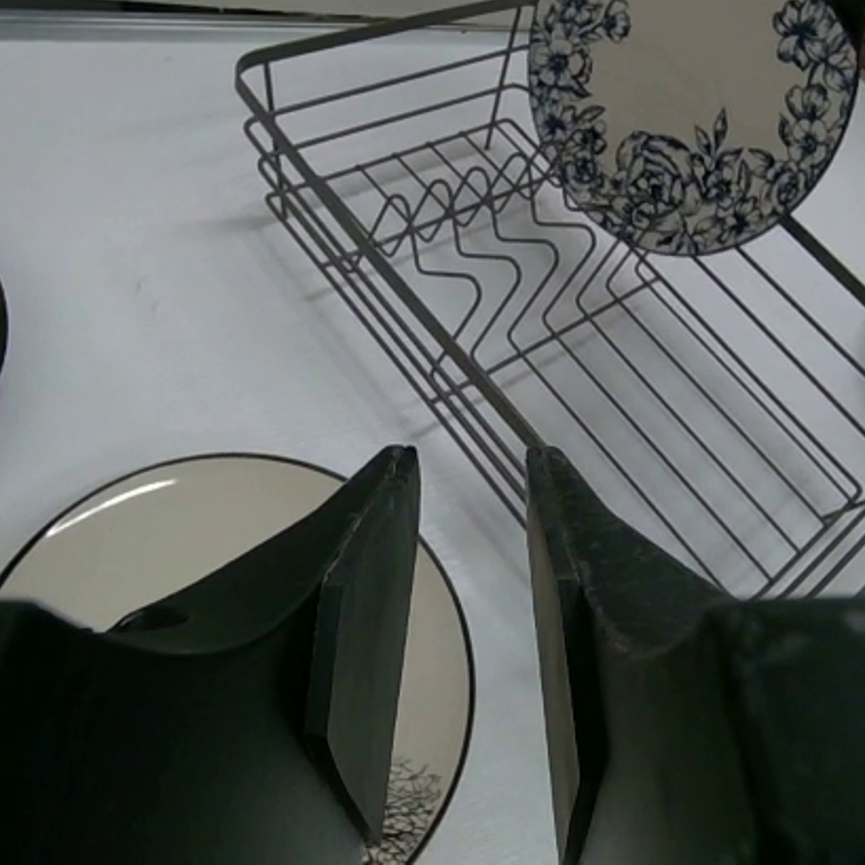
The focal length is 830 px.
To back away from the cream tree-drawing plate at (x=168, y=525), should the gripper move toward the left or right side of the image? right
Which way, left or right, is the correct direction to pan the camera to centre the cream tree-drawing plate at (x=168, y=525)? left
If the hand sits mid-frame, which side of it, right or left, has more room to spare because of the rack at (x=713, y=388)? left
